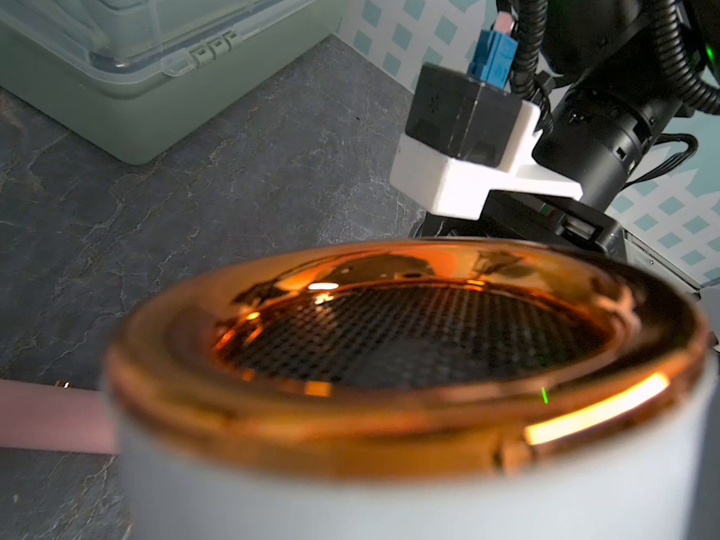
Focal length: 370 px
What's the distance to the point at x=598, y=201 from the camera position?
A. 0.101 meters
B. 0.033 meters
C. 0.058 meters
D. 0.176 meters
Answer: D. 0.176 meters
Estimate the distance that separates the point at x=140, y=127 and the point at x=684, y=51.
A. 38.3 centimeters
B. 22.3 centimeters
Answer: A. 38.3 centimeters
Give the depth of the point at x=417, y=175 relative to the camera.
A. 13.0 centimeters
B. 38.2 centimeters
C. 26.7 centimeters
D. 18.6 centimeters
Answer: A. 13.0 centimeters
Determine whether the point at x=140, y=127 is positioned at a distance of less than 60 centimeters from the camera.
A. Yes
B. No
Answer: A. Yes
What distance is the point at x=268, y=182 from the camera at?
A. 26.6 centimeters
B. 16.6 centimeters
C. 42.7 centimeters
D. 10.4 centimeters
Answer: C. 42.7 centimeters
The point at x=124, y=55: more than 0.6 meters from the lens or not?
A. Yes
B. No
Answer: B. No
